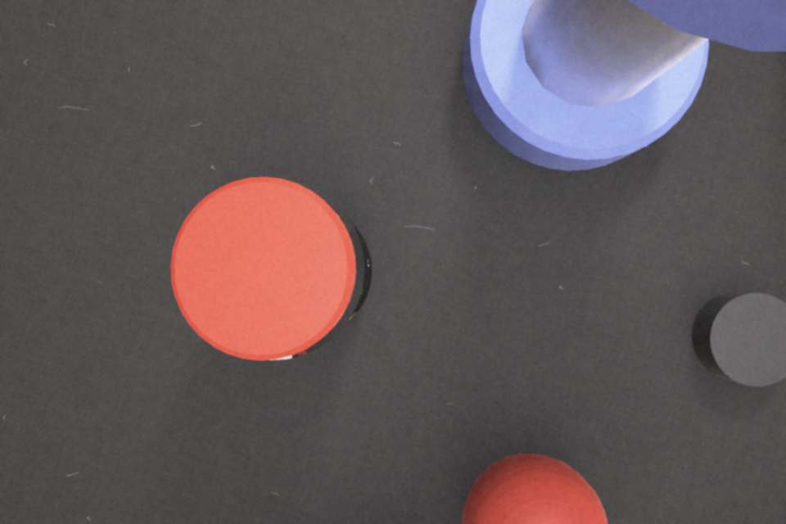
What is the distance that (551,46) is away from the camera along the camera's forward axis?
0.223 metres

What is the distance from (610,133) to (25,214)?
0.949 feet

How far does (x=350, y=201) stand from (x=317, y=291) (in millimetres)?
109

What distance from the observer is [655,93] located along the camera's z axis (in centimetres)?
25.2

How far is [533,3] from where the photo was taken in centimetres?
23.7

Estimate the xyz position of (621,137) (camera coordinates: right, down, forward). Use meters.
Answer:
(0.103, -0.056, 0.252)

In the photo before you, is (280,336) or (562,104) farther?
(562,104)

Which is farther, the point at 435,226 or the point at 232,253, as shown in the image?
the point at 435,226

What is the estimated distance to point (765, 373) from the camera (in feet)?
0.876

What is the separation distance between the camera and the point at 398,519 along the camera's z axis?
28.2 centimetres

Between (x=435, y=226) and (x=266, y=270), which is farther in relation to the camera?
(x=435, y=226)

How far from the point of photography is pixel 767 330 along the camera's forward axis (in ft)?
0.878

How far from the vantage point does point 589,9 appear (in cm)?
18.5

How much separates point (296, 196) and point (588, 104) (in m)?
0.143

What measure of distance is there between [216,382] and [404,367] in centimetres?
9.6

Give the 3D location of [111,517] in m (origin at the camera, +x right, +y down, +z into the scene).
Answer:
(-0.142, 0.129, 0.283)

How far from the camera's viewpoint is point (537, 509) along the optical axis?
0.750 ft
